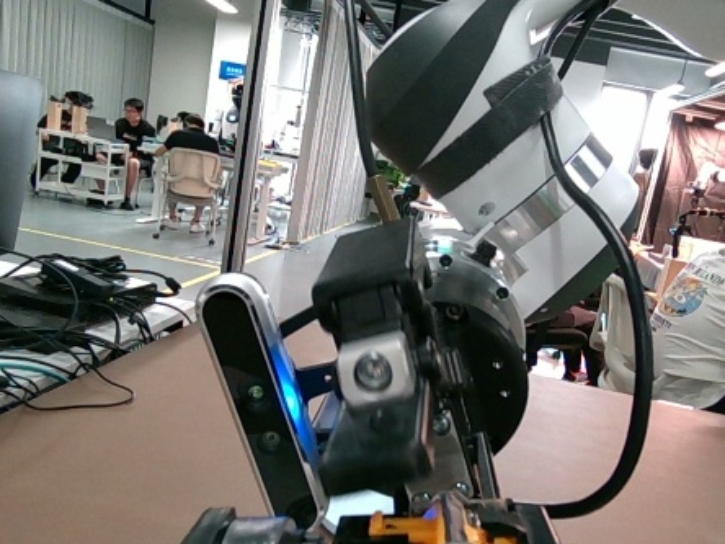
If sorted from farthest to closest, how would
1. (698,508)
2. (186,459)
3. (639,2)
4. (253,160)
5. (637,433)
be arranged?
(253,160)
(698,508)
(186,459)
(639,2)
(637,433)

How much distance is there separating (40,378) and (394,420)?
0.885 metres

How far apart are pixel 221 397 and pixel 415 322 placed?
803 millimetres

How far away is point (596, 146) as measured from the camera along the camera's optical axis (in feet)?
1.145

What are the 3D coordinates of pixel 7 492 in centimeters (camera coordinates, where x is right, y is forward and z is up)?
(-35.7, 65.9, -22.3)

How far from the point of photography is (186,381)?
1.021 meters

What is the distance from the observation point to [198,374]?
1.052m

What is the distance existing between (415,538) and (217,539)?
0.153ft

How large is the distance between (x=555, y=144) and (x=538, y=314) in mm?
96

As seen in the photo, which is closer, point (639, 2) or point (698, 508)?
point (639, 2)

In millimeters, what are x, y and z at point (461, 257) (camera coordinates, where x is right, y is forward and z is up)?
(50, 314, 7)

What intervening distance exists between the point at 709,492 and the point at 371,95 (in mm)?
873

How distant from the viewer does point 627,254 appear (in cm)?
31.3

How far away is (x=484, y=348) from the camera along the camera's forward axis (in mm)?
279

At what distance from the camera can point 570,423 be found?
1097mm

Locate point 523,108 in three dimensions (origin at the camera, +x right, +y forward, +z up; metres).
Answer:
(0.086, 0.336, 0.087)

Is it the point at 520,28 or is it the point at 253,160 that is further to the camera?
the point at 253,160

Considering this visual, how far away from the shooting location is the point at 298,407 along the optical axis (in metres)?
0.231

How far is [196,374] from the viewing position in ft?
3.448

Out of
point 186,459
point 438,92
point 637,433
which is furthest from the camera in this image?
point 186,459

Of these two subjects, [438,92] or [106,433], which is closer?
[438,92]

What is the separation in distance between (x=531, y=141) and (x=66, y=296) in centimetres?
105.5

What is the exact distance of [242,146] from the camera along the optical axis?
1366 mm
